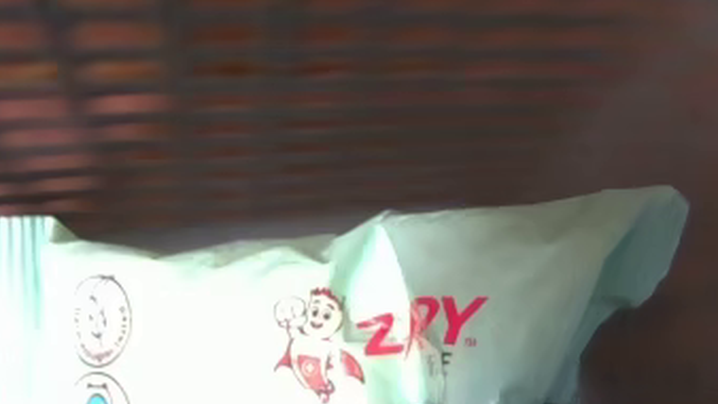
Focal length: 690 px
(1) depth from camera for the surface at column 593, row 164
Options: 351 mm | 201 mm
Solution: 351 mm
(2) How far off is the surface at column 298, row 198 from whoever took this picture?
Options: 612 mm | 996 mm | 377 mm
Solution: 377 mm
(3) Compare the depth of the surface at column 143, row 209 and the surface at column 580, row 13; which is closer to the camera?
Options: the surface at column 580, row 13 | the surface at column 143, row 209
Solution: the surface at column 580, row 13
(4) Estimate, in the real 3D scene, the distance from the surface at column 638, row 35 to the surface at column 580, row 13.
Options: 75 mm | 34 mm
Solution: 34 mm
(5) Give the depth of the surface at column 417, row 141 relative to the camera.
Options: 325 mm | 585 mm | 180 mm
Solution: 325 mm
